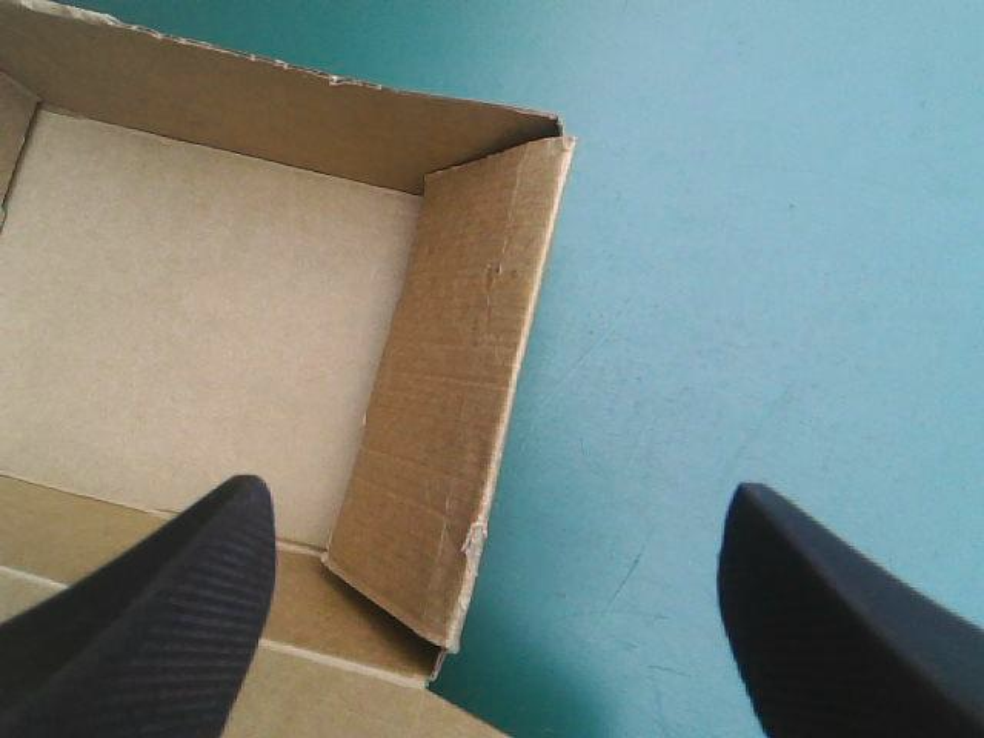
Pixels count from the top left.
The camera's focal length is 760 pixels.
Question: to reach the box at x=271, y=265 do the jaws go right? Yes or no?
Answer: no

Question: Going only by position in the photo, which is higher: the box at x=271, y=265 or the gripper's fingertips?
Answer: the box at x=271, y=265

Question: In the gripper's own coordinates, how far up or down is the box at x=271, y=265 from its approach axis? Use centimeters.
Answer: down 2.6

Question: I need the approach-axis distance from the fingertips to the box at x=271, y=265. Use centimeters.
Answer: 25.1

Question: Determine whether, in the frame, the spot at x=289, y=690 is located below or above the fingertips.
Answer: below

